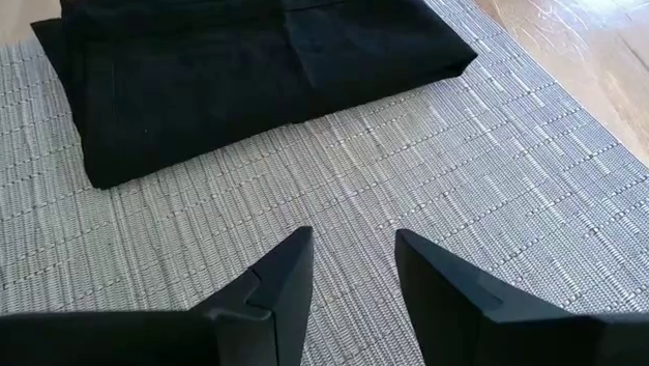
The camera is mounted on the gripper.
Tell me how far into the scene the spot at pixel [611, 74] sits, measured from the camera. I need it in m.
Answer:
about 0.240 metres
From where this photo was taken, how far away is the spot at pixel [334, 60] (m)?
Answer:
about 0.203 metres
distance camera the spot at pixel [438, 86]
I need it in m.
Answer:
about 0.223 metres
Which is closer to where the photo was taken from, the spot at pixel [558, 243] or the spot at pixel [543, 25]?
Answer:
the spot at pixel [558, 243]
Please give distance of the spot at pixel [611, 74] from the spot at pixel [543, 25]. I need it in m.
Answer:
about 0.060 metres
